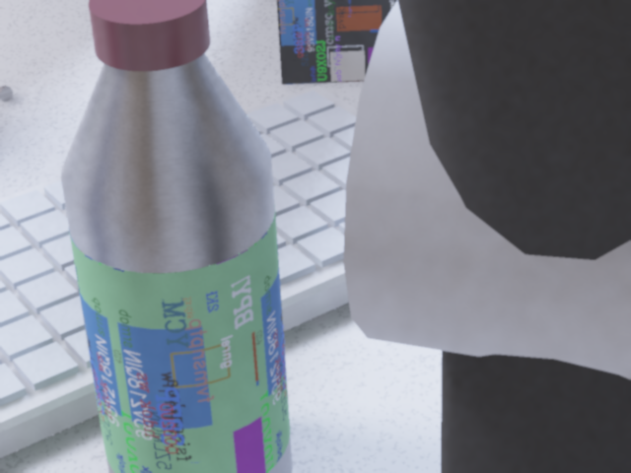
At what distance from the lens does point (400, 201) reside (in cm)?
26.3

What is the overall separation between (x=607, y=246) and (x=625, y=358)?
0.03 metres

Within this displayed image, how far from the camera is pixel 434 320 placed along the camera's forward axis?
0.28m

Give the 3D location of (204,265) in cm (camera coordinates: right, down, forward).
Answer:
(-2.9, 0.8, 37.7)

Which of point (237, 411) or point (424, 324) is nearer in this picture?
point (424, 324)

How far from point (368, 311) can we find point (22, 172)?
1.189 ft

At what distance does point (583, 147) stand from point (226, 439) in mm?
212

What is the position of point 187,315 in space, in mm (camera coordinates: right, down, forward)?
(-34, 21, 384)

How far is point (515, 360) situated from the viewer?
0.929 ft

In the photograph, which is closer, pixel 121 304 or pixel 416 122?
pixel 416 122

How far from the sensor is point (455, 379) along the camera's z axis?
0.30 m

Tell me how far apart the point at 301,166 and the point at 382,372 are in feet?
0.38

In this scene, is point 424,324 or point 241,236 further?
point 241,236

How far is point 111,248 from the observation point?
1.232 feet

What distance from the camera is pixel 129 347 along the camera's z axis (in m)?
0.39

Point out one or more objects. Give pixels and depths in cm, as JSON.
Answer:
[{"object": "bottle", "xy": [176, 252], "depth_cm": 37.3}]

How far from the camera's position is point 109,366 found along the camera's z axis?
40.2 centimetres

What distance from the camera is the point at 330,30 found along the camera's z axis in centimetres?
65.5
